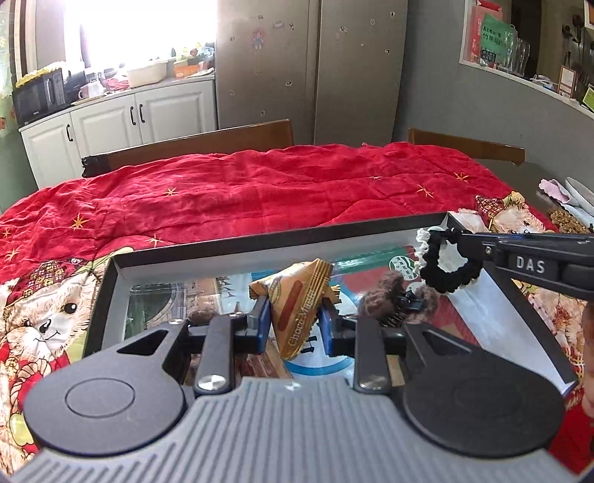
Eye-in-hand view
For the surface at x=476, y=330 versus the surface at x=485, y=48, the deeper object is the surface at x=485, y=48.
In this photo, of the surface at x=281, y=195 and the surface at x=209, y=48, the more distant one is the surface at x=209, y=48.
From where the picture was taken, the surface at x=74, y=284 is about 8.0 inches away.
The surface at x=122, y=255 appears at a camera distance of 7.5 inches.
From the lens, the surface at x=77, y=285 is about 8.0 inches away.
